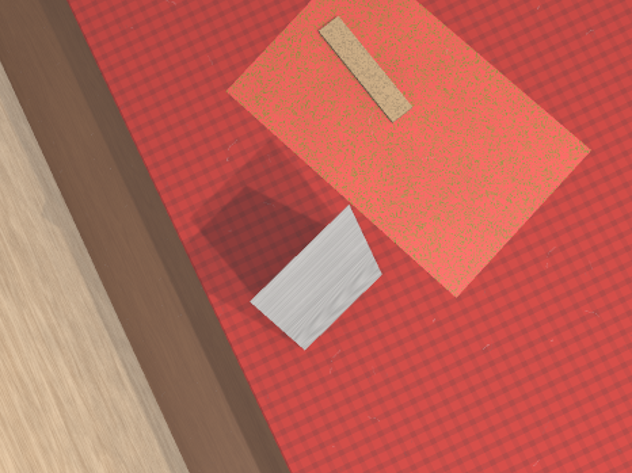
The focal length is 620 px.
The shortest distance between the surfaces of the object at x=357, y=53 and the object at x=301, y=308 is 12.4 centimeters.
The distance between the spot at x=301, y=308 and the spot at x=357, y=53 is 27.6 centimeters.
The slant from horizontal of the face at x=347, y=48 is 0 deg.
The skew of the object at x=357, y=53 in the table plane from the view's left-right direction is 52 deg.
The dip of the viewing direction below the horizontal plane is 81 deg.
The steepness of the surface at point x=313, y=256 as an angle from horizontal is 68 deg.
